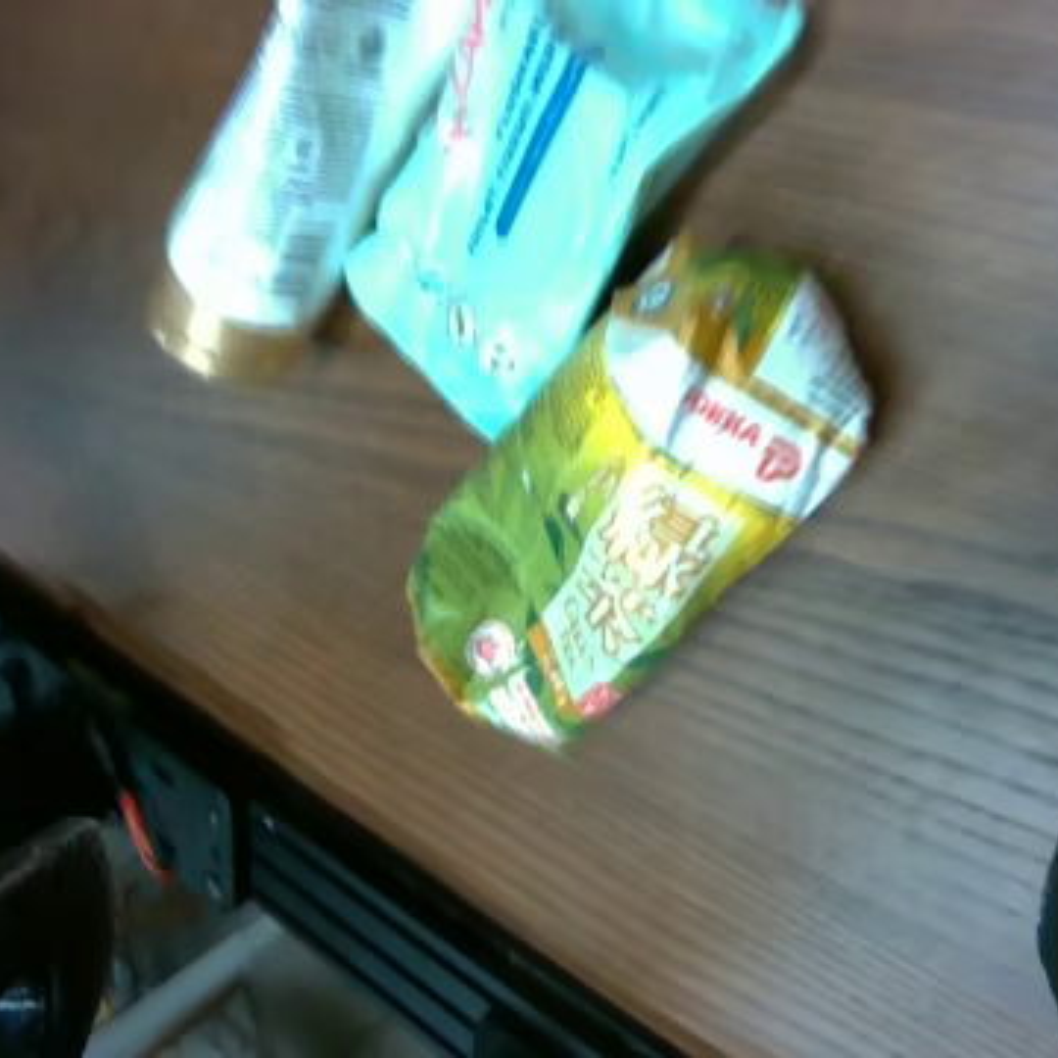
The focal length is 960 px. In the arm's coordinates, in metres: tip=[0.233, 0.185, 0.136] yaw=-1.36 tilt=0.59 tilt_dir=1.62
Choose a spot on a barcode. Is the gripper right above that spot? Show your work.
Barcode: pixel (301, 254)
Going straight down, the gripper lands at: (947, 499)
Offset right in the image ≈ -0.167 m
Offset up in the image ≈ 0.047 m
Image right, in the arm's axes = (cos(yaw), sin(yaw)) = (cos(-1.36), sin(-1.36)) = (0.209, -0.978)
Image up, in the arm's axes = (-sin(yaw), cos(yaw)) = (0.978, 0.209)
Move = offset right × image right + offset up × image up = -0.167 × (0.209, -0.978) + 0.047 × (0.978, 0.209) = (0.011, 0.173) m
Goal = tip + move = (0.233, 0.185) + (0.011, 0.173) = (0.244, 0.358) m
Distance to move = √(0.011² + 0.173²) = 0.173 m
Lined up (within 0.02 m)? 0.173 ≥ 0.02, so no
